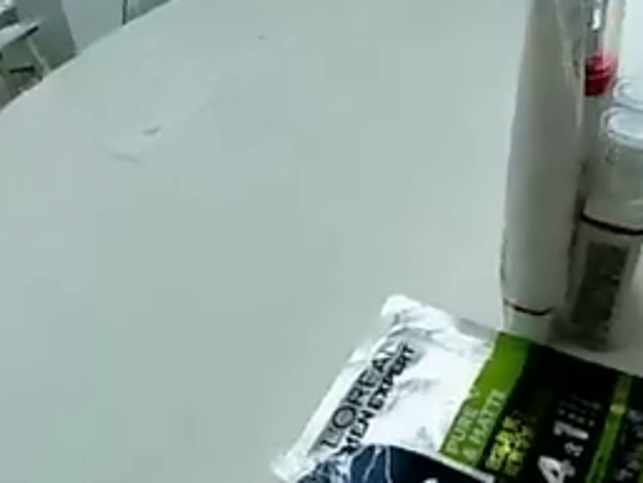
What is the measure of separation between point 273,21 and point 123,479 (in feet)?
2.18

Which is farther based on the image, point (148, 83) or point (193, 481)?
point (148, 83)

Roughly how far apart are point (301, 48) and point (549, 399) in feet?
1.72

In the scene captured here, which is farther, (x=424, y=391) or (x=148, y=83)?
(x=148, y=83)

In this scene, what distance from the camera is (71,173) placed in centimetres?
53.1

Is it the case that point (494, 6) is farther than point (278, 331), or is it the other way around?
point (494, 6)

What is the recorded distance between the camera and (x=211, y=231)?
0.38 m

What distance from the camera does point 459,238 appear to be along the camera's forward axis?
31.5cm

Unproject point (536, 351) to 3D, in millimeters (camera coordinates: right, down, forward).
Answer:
(104, 53, 238)

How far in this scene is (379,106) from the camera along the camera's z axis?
1.525 feet

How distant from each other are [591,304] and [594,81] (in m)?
0.10

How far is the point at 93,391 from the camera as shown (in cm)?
29.9

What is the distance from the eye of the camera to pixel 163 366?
29.8 cm

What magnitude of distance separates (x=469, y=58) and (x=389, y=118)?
144mm

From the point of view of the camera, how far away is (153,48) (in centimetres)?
80.3

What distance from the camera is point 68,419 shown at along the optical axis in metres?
0.29

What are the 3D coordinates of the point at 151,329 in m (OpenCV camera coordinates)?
(-0.111, 0.050, 0.323)

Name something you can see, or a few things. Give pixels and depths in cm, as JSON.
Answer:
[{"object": "upright bottles", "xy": [571, 156], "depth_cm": 17.0}, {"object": "worktop", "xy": [108, 281], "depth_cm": 37.2}]
